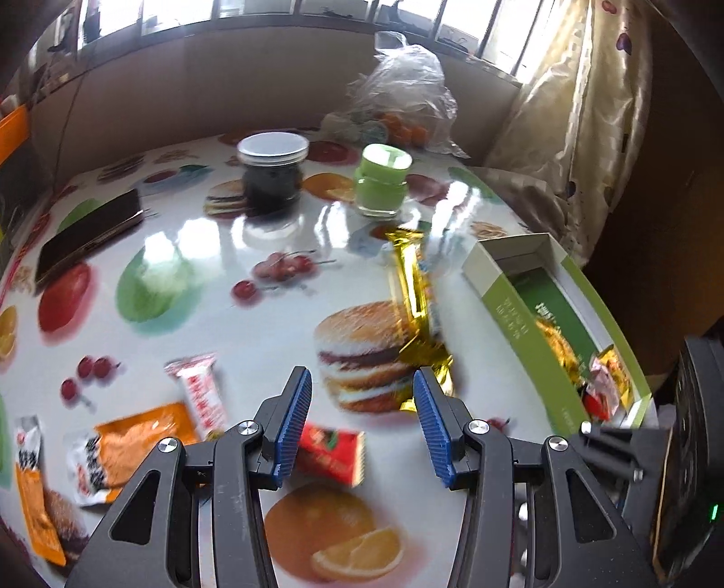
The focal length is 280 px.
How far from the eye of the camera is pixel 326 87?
0.388 metres

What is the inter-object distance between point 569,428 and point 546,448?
0.519 ft

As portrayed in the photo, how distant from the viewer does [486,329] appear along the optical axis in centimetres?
22.0

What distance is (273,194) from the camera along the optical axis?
0.254m

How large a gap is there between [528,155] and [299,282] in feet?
2.345

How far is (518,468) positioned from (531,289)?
0.814 feet

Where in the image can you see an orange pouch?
[131,446]

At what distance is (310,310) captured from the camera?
0.198 m

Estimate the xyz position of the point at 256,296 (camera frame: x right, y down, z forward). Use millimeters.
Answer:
(-76, -6, 196)

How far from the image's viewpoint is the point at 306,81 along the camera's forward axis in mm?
368

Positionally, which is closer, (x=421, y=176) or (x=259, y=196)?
(x=259, y=196)

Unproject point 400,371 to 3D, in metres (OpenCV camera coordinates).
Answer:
(0.027, 0.046, 0.183)

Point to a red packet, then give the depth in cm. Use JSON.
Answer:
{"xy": [333, 457], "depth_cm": 12.6}

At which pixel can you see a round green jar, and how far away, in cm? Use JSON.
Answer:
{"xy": [383, 186], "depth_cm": 25.0}

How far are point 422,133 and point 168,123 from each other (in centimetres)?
43.5

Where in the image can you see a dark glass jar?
[273,174]

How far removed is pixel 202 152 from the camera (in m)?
0.319

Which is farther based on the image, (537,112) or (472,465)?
(537,112)

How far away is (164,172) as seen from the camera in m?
0.277

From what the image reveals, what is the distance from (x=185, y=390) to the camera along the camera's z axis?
0.425 feet

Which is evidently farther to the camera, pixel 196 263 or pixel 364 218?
pixel 364 218
